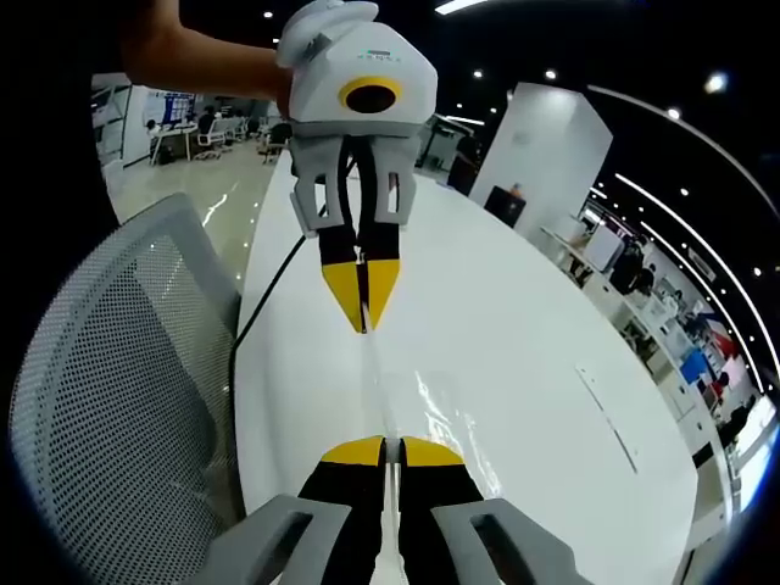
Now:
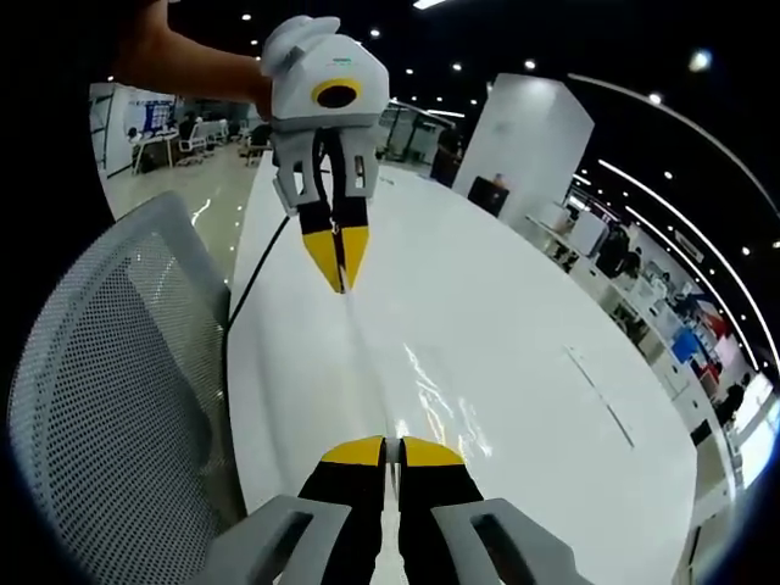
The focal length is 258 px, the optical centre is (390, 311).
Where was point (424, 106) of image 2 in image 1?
[444, 112]
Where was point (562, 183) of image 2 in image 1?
[579, 196]
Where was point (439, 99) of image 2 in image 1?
[459, 105]
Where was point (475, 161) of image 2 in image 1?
[494, 170]
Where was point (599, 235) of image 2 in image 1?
[614, 251]
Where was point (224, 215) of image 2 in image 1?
[240, 211]
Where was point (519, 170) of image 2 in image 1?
[537, 180]
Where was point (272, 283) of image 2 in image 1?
[284, 294]
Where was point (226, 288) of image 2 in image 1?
[236, 293]
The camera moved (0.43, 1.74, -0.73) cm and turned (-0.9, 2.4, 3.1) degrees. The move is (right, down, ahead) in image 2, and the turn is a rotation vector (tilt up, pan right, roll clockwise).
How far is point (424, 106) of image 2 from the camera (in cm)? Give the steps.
Same point in image 1: (444, 112)
Lens distortion: too large to triangulate
Estimated depth: about 430.8 cm
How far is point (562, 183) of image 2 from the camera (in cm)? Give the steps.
Same point in image 1: (579, 196)
Lens distortion: too large to triangulate
Estimated depth: about 217.5 cm
